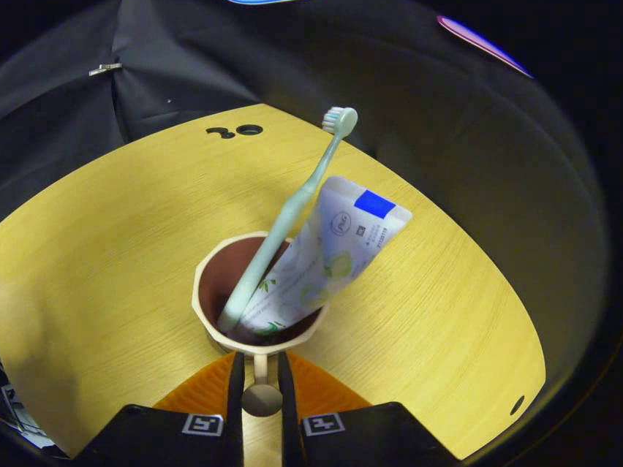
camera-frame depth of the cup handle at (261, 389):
10 cm
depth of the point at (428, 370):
21 cm
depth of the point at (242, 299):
13 cm
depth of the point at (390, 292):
27 cm
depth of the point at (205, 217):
29 cm
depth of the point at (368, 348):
22 cm
